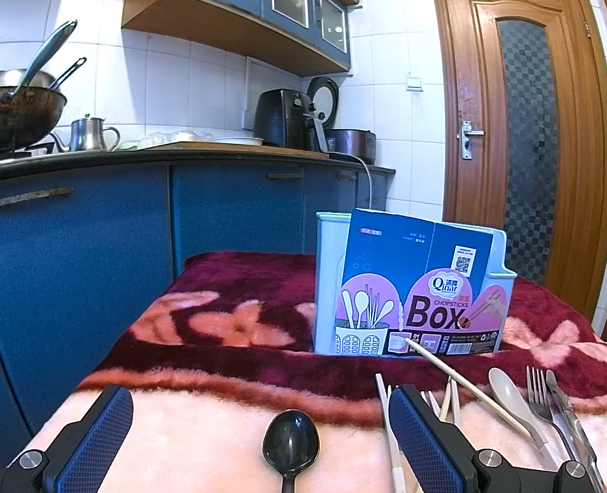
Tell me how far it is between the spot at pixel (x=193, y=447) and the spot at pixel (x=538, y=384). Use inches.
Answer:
Somewhere around 10.2 inches.
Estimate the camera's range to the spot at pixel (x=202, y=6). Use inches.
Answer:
Looks like 33.5 inches.
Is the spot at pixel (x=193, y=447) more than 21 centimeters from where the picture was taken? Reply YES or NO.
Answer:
NO
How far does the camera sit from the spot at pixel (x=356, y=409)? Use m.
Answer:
It's 0.193 meters away.
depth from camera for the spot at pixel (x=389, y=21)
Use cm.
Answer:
It's about 145.0 centimeters away.
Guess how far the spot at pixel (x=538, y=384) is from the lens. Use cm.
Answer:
The camera is 20.7 centimeters from the spot at pixel (x=538, y=384).
